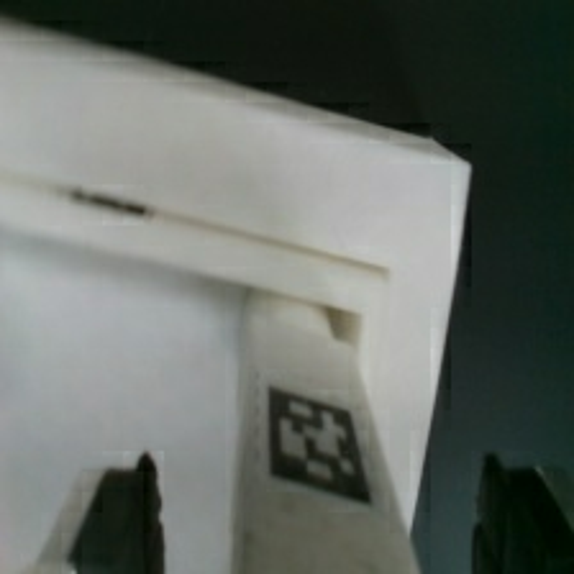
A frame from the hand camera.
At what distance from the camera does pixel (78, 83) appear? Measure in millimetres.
106 mm
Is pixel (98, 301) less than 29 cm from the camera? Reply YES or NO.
YES
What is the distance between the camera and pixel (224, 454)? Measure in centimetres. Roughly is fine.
16 cm
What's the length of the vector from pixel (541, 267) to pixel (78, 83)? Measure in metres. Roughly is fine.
0.16 m
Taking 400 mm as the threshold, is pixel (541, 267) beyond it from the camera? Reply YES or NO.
NO
